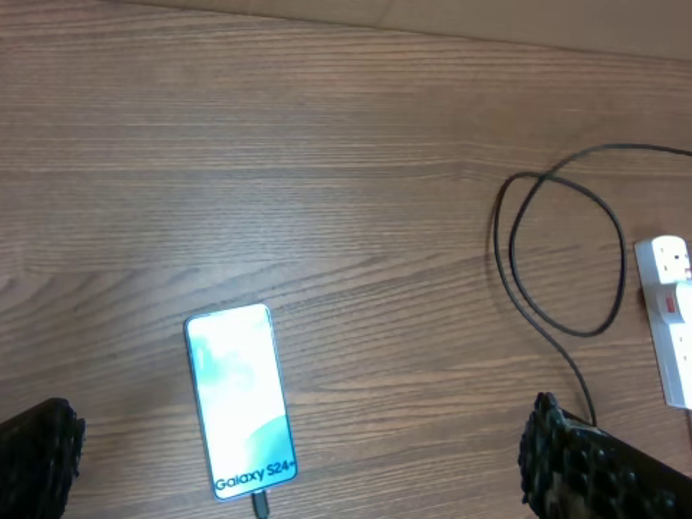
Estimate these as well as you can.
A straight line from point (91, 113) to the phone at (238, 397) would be 28.4 cm long.
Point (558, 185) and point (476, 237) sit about 14.3 cm from each other.
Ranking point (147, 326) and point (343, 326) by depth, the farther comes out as point (343, 326).
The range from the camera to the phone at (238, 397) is 40.4 cm.
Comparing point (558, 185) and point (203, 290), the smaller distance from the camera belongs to point (203, 290).
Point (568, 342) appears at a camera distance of 56.0 cm.
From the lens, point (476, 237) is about 53.3 cm away.
